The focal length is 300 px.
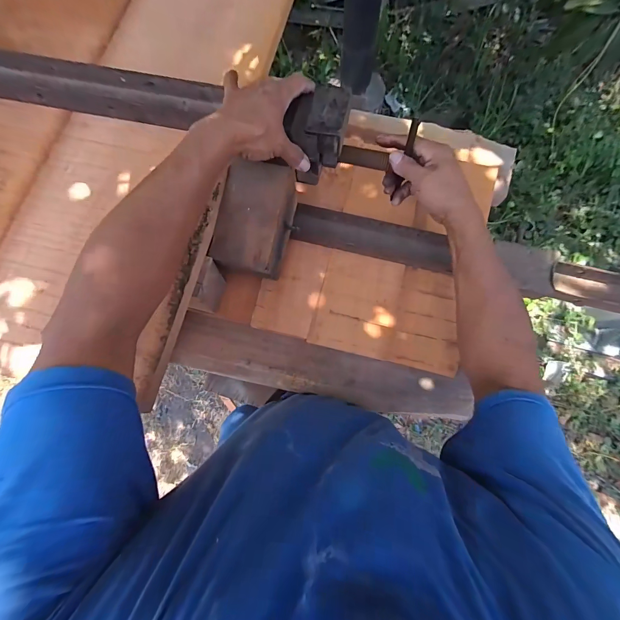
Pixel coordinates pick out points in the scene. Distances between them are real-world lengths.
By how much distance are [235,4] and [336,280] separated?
1.479 feet

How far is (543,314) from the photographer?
1339mm

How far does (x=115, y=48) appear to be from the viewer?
437 mm

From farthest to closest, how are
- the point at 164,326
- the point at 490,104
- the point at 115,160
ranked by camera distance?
1. the point at 490,104
2. the point at 115,160
3. the point at 164,326

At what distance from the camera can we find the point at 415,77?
59.81 inches

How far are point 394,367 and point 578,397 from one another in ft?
4.474

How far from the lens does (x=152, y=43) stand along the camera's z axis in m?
0.443

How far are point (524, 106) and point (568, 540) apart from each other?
1.740 metres

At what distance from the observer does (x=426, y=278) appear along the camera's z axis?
0.508 m

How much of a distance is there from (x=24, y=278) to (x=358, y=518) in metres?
0.448

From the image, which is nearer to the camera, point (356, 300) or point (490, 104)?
point (356, 300)

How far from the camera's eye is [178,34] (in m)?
0.451

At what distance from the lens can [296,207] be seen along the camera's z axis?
1.599 feet

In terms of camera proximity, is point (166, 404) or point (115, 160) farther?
point (166, 404)

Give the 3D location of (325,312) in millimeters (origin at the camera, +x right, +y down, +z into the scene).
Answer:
(25, 4, 498)

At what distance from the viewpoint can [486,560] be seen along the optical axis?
7.60 inches

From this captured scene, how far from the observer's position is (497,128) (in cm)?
134.7

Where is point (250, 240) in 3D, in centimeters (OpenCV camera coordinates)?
(-7.7, -8.9, 38.5)

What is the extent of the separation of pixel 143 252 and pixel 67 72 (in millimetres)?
356

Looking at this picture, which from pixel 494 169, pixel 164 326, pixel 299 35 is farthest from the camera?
pixel 299 35

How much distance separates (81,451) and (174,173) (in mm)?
235

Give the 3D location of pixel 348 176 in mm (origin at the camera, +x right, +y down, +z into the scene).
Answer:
(70, -244, 546)
